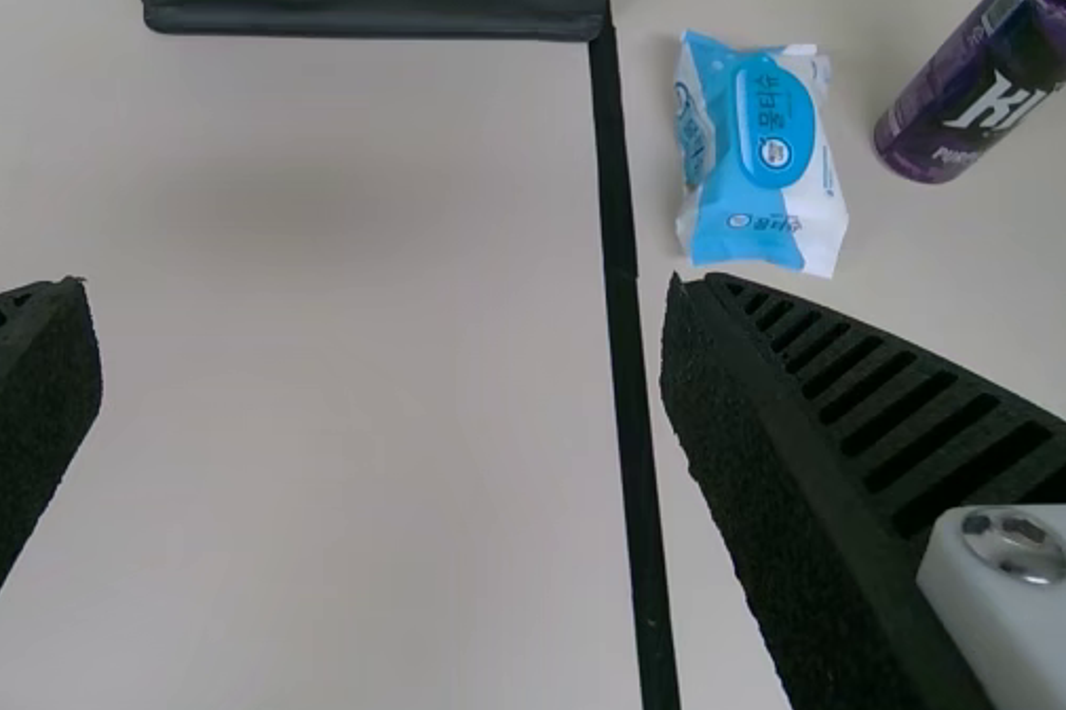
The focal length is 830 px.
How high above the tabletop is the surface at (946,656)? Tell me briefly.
Its height is 36.4 cm.
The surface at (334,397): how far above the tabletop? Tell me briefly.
It's 0.0 cm up.
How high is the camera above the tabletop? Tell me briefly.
The camera is at 42.9 cm.
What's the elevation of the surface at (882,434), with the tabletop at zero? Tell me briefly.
Its height is 34.8 cm.
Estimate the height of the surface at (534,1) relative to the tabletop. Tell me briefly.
It's 2.7 cm up.
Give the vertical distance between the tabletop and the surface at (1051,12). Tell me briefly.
Its height is 14.2 cm.
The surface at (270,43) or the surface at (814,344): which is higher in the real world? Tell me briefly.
The surface at (814,344) is higher.
